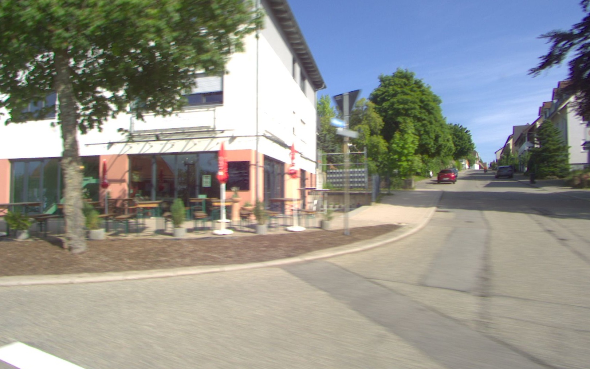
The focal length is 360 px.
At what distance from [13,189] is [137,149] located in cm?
673

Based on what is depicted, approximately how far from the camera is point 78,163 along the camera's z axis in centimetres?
667

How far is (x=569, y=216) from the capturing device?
12716 mm

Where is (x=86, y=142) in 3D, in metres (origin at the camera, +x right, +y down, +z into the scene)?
(-8.74, -1.68, 14.50)

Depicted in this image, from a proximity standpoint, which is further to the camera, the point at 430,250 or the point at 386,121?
the point at 386,121

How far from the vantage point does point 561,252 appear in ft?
24.4

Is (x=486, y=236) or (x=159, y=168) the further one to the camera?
(x=159, y=168)

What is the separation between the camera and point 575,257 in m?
6.98

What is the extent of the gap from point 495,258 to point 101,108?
9.47 metres

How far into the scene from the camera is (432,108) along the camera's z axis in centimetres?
3472

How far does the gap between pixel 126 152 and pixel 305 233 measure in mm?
8945

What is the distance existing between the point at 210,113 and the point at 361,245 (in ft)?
26.0

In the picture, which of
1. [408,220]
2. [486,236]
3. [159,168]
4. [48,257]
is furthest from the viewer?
[159,168]

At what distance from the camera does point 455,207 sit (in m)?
16.1

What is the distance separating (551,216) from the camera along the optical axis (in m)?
12.7

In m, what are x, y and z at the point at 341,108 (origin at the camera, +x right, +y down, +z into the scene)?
(1.17, -1.86, 9.17)

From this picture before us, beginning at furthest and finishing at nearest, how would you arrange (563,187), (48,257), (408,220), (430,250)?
(563,187), (408,220), (430,250), (48,257)

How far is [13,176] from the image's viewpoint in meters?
15.4

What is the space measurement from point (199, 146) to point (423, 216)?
8431 mm

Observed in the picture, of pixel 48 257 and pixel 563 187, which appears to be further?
pixel 563 187

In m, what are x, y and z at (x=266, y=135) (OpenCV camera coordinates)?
(-1.16, -1.91, 14.44)

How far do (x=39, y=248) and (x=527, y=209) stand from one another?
16315mm

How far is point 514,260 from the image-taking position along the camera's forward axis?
686cm
